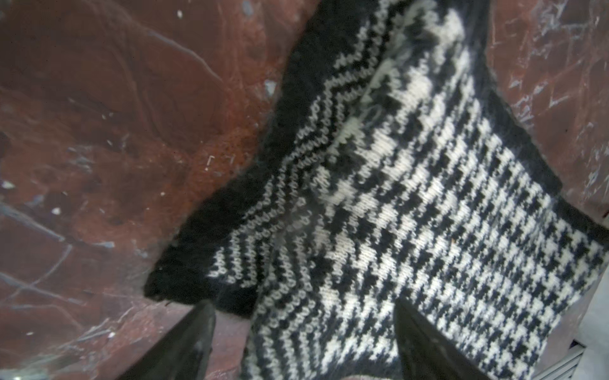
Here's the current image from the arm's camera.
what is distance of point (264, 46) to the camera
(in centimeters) The camera is 9.7 cm from point (264, 46).
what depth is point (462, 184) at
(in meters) About 0.133 m from the camera.
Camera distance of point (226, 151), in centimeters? I'd estimate 10.2 cm.
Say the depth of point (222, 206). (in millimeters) Somewhere near 102 mm.
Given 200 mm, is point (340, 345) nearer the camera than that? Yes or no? yes
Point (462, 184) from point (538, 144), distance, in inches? That's roughly 5.7 in.
